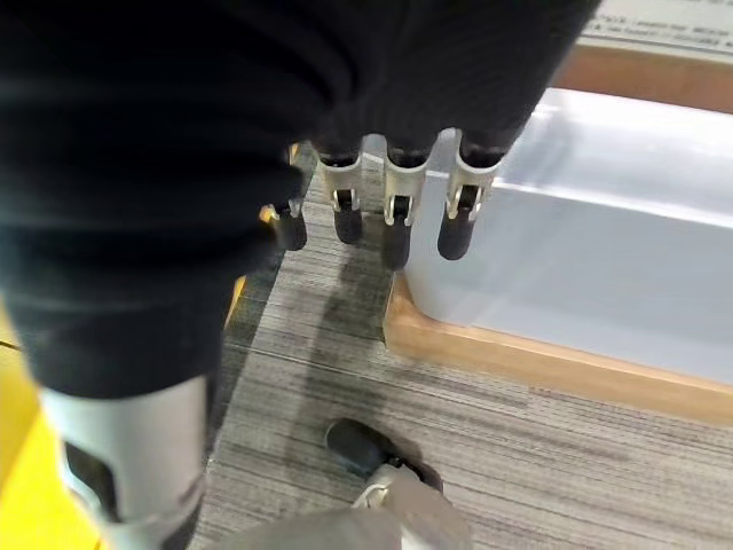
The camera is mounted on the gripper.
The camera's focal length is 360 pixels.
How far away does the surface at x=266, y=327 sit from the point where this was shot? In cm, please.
I'd say 62.8 centimetres.
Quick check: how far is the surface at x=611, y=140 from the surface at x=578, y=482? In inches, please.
22.7 inches
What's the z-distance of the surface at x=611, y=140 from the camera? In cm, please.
13.7 centimetres from the camera.
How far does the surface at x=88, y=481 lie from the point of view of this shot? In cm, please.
The camera is 5.8 centimetres from the surface at x=88, y=481.
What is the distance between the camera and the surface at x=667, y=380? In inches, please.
Approximately 15.7 inches.
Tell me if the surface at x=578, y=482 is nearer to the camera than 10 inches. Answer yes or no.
no
